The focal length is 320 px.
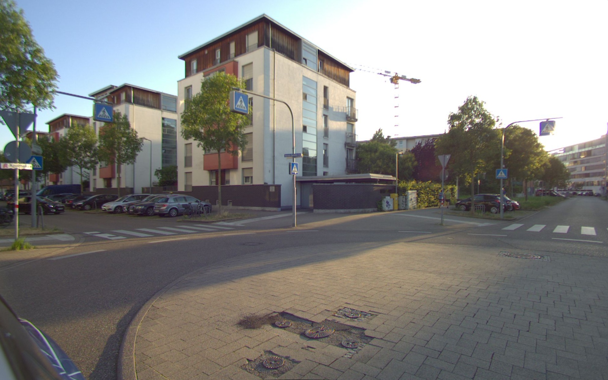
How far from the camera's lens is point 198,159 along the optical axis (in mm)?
29967

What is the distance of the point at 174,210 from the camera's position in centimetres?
2161

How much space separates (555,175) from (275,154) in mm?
57871

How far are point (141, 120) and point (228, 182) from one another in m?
21.9

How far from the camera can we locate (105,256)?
8.28 m

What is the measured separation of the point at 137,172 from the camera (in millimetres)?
41324

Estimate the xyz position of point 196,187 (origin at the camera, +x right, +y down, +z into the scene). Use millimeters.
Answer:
(-9805, -111, 30143)

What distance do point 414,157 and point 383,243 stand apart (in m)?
27.1

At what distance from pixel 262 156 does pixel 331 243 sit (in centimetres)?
1479

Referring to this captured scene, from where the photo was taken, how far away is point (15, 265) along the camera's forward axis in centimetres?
721

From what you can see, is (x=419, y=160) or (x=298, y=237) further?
(x=419, y=160)

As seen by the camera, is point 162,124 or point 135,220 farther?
point 162,124

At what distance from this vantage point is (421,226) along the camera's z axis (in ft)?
54.2

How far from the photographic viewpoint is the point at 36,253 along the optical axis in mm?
8595

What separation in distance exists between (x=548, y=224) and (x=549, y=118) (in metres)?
6.23

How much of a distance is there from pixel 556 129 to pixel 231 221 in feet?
64.9

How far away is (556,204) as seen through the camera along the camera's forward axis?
41268 millimetres

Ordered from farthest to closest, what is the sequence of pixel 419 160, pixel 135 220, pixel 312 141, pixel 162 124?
1. pixel 162 124
2. pixel 419 160
3. pixel 312 141
4. pixel 135 220

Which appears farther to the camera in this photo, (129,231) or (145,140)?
(145,140)

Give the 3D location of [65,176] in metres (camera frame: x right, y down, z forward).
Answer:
(-41.47, -2.15, 55.99)

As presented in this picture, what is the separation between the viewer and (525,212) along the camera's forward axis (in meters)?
26.4

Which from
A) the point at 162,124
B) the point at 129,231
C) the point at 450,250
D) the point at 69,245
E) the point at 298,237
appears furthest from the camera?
the point at 162,124

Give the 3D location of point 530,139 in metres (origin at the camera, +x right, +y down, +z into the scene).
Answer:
(22.40, -4.68, 30.62)
